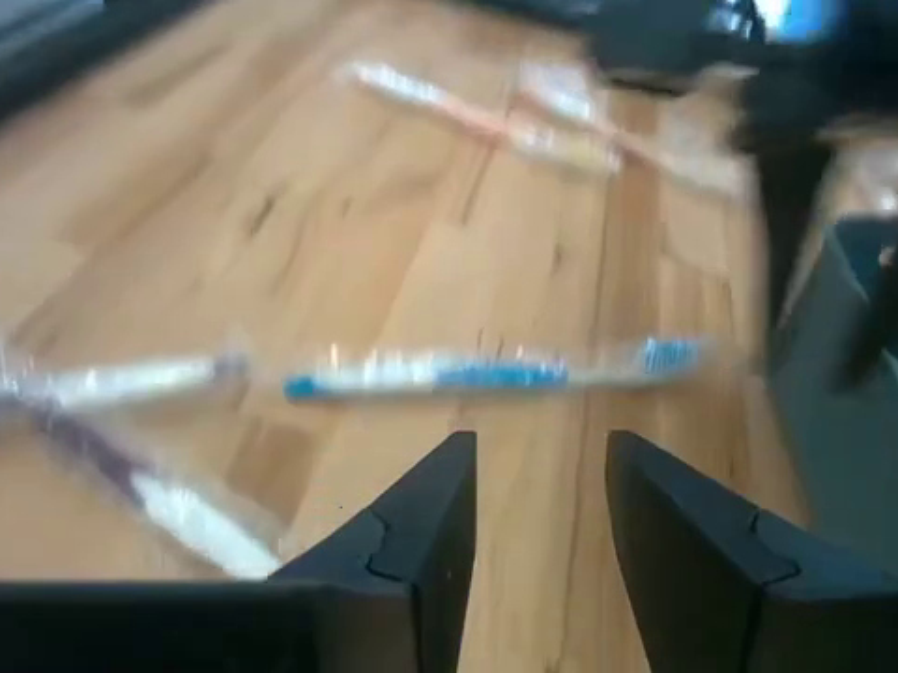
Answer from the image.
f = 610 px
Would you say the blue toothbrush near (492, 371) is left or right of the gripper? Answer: left
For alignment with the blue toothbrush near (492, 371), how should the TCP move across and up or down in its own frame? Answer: left 0.5 inches and down 1.9 inches
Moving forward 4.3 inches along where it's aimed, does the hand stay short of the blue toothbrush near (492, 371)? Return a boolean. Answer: true
